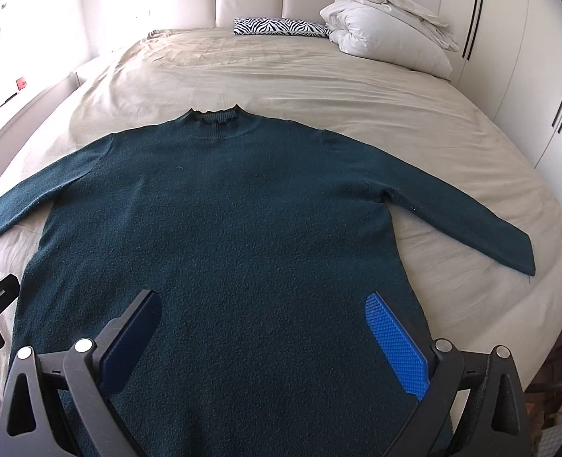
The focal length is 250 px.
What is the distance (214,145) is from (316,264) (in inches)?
9.31

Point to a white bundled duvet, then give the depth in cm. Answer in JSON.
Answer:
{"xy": [387, 31], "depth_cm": 76.6}

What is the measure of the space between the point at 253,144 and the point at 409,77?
869mm

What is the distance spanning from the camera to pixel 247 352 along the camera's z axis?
189 millimetres

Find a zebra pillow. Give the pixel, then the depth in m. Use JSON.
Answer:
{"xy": [278, 27], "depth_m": 1.107}

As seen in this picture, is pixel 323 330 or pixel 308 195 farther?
pixel 308 195

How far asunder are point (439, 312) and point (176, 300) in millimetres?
276

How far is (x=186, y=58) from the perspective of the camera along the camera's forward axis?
73.3cm

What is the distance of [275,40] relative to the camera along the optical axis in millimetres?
1002

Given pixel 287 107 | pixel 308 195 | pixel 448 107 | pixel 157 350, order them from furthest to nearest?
pixel 448 107, pixel 287 107, pixel 308 195, pixel 157 350

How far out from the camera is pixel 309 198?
1.022 feet

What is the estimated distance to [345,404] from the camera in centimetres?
16.1

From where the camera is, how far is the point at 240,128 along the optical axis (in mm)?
393

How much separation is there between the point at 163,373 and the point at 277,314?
115 mm

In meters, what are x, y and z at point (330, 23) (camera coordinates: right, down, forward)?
(0.300, -1.148, 1.041)

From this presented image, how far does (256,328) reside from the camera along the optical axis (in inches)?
7.99

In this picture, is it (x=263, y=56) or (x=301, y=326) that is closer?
(x=301, y=326)

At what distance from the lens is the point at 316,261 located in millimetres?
255

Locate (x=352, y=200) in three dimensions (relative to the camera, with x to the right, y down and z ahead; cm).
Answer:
(9.3, -3.6, 31.4)
